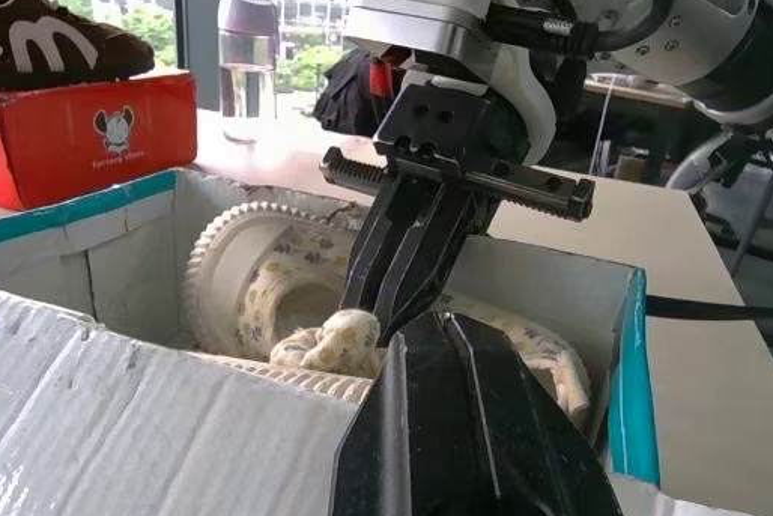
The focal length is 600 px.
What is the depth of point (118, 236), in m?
0.25
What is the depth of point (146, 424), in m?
0.10
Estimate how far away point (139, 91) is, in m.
0.51
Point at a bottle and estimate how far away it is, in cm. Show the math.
Location: (248, 29)
Edge pixels: (220, 66), (275, 66)
Apparent size = 275 - 220 = 55 px
Real size ≈ 6.2 cm
Depth = focal length · real size / apparent size = 600 · 6.2 / 55 = 67.6 cm
